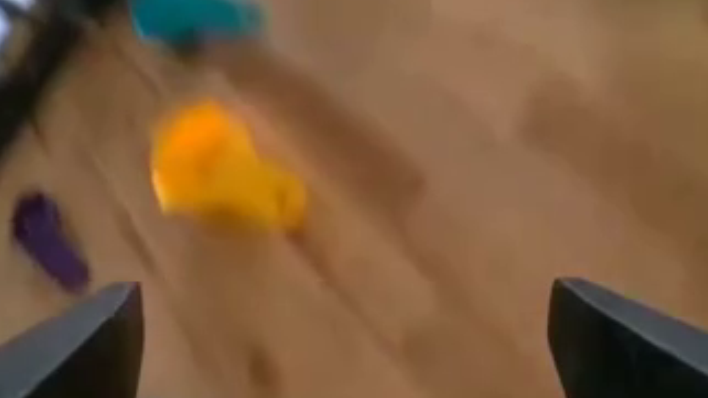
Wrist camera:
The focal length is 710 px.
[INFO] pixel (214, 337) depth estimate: 18in
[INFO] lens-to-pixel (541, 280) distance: 14in
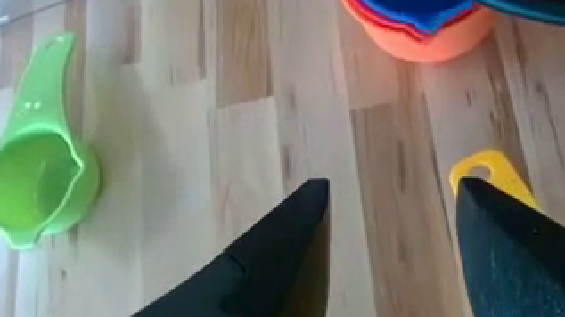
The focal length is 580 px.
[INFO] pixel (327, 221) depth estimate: 4in
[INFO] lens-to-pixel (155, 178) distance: 14in
